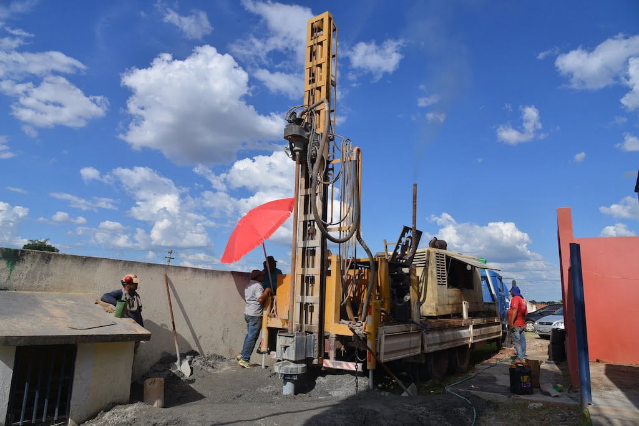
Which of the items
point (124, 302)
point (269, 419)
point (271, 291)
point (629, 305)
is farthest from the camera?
point (629, 305)

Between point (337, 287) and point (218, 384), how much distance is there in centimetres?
245

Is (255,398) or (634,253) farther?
(634,253)

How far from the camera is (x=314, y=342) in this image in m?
6.10

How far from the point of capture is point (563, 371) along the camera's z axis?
28.1 ft

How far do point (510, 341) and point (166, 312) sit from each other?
11.2m

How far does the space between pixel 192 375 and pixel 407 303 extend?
369cm

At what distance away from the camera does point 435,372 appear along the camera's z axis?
7.90 meters

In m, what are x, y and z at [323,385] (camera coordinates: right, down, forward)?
(0.06, 2.58, 6.22)

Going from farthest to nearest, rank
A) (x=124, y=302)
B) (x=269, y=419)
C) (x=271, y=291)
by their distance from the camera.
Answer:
(x=271, y=291)
(x=124, y=302)
(x=269, y=419)

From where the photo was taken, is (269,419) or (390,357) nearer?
(269,419)

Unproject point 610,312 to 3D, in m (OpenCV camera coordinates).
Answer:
(6.27, 2.15, 8.98)

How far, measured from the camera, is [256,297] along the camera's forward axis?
747 cm

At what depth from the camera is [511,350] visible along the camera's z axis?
40.1ft

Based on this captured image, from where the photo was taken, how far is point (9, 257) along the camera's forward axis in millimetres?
5621

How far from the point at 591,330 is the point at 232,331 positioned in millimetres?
7746

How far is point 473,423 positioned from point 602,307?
573cm

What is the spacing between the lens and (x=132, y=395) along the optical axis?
5863mm

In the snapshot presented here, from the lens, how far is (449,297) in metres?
9.03

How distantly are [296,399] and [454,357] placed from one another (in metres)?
4.26

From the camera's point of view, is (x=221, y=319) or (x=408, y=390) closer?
(x=408, y=390)

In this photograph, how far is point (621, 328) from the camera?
887 centimetres

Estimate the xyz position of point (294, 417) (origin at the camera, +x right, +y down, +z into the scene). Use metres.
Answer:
(-0.29, 2.36, 4.80)
